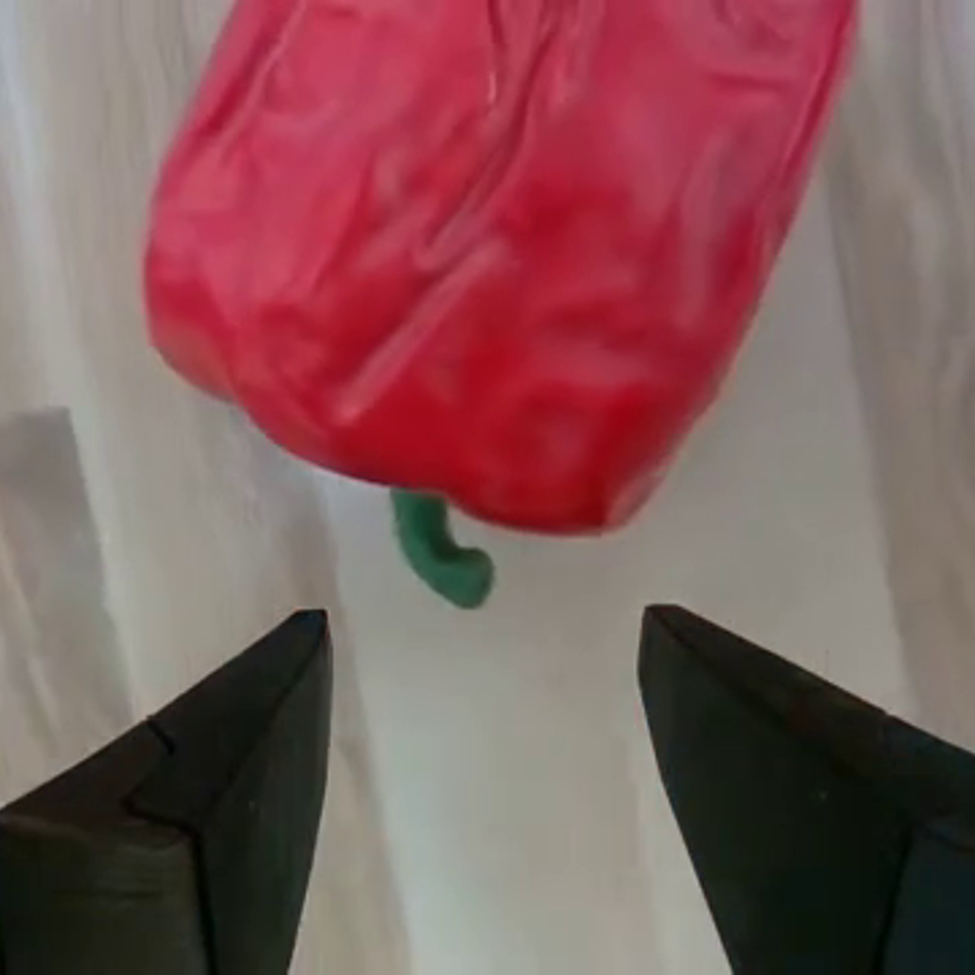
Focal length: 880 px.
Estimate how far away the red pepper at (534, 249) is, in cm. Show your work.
True span: about 6.0 cm
Endpoints: (193, 107), (740, 336)
Span in the image = sqrt((740 - 193)^2 + (336 - 107)^2) = 593 px
Distance from the camera = focal length * true span / span in the image = 880 * 6.0 / 593 = 8.9 cm
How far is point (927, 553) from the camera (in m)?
0.14
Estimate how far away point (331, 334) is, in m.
0.09
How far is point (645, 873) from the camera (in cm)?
14.8
